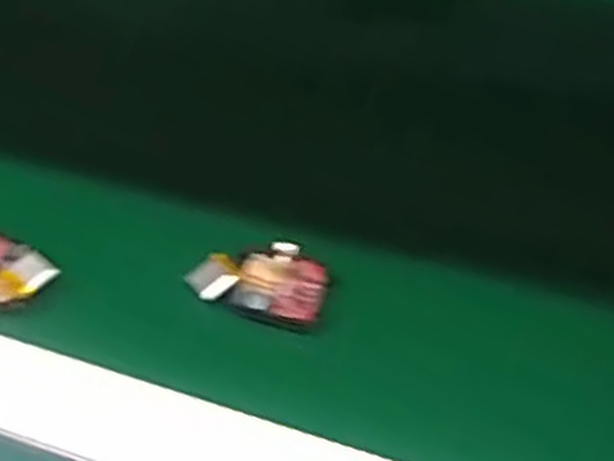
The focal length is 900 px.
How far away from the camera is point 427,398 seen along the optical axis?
1.486ft

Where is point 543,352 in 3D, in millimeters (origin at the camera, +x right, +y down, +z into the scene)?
(102, 54, 437)

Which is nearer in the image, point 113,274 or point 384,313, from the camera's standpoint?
point 384,313

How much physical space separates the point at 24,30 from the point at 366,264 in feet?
1.054

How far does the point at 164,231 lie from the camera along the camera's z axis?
0.542 meters

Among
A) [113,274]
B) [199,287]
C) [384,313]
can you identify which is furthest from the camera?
[113,274]

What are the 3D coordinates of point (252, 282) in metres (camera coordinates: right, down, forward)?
(-0.027, 0.024, 0.419)

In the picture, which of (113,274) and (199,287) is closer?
(199,287)

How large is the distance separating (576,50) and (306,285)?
39.3 cm

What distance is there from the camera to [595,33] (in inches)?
28.46

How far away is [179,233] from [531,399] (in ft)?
0.720

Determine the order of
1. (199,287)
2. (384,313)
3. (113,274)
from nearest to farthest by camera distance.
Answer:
(199,287) → (384,313) → (113,274)

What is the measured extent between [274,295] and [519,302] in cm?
11.6

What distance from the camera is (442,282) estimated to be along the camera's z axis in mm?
459

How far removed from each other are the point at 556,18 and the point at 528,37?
0.086 ft

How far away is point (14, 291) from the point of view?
402mm

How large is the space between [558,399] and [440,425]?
0.175 feet

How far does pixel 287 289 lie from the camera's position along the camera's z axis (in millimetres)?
417

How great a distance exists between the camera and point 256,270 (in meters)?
0.422

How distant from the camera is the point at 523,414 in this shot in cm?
43.4

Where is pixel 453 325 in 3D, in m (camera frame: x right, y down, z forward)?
(0.066, 0.044, 0.452)

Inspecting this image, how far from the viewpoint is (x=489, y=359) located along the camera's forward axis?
445mm

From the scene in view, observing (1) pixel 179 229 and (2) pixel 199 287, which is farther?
(1) pixel 179 229
